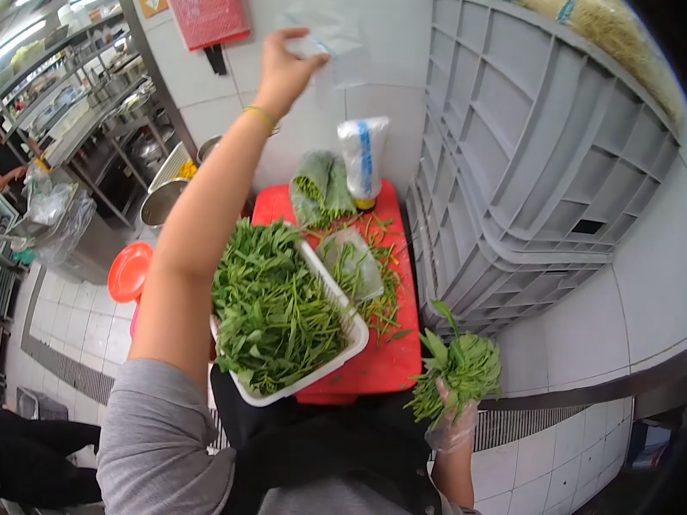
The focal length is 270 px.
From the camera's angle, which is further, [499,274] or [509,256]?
[499,274]

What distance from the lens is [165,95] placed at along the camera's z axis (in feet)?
1.886

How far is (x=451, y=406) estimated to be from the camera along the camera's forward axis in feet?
1.026

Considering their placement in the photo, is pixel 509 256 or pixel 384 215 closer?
pixel 509 256

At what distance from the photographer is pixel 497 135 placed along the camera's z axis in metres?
0.290

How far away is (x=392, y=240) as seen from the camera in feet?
2.538

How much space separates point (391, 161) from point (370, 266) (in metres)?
0.421

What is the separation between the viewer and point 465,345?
323mm

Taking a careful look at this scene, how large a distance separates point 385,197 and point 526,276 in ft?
1.781

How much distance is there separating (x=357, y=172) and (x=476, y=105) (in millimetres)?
371

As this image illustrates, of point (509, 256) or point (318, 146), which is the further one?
point (318, 146)

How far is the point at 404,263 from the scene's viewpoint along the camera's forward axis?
0.737m

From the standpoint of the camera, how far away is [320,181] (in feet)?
2.408

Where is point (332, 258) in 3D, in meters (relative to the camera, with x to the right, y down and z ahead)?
(-0.031, 0.004, 0.723)

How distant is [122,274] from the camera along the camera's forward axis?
19.38 inches

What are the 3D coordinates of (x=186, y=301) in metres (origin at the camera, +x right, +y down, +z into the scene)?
(-0.162, 0.046, 0.237)

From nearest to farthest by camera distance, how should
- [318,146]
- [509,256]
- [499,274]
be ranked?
[509,256]
[499,274]
[318,146]

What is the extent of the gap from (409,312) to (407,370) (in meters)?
0.151

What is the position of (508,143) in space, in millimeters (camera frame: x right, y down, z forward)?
(219, -146, 271)

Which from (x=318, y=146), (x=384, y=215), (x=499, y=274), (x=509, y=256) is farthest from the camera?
(x=318, y=146)

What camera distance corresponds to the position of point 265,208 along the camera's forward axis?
835 millimetres

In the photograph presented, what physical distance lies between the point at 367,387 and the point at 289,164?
78.6 cm

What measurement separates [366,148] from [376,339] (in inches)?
18.28
